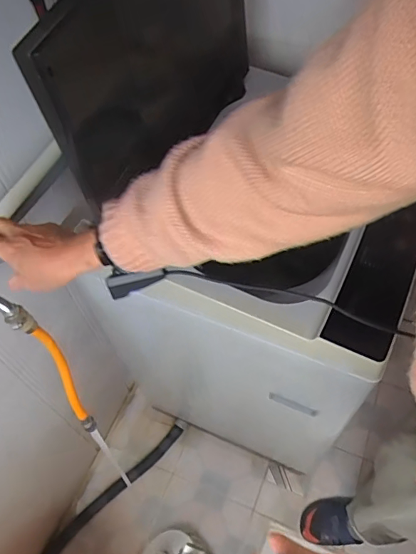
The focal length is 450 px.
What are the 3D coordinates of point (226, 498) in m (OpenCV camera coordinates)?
(0.053, 0.642, 1.288)

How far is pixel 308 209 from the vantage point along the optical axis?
0.363 metres

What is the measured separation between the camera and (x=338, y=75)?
0.292m

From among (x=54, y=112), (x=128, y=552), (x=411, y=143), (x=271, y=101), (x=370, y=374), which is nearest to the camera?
(x=411, y=143)

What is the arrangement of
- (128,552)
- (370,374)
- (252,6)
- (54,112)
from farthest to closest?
(128,552) > (252,6) > (370,374) > (54,112)

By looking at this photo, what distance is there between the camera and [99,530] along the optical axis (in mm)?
1243

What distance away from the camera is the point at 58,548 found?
3.970ft

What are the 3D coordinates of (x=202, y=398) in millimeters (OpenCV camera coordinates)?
(-16, 369, 1354)

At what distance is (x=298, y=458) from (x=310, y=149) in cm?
115.9

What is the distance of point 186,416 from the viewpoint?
136.1 cm

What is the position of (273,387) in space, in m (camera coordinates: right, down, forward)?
(0.195, 0.325, 1.315)

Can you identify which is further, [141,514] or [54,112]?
[141,514]

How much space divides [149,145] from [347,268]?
430mm

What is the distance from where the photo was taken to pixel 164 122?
79.1cm

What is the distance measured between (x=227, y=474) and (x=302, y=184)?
3.872ft

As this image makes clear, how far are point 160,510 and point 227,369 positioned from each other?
44.3 cm

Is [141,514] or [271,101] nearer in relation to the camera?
[271,101]

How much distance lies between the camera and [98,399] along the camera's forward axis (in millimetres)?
1337

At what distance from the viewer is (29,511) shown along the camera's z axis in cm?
114.8

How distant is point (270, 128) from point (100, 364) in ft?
3.512

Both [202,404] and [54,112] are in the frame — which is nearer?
[54,112]

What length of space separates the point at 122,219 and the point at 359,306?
1.168 ft

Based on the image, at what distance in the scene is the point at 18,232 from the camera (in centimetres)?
53.3
